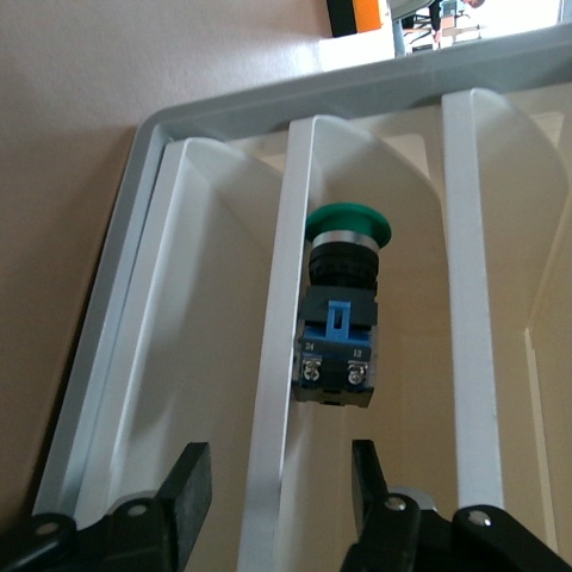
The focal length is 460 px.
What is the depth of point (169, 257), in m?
0.21
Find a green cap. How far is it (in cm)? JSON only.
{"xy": [353, 217], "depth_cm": 18.9}
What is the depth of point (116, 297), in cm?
19.6
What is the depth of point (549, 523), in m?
0.40
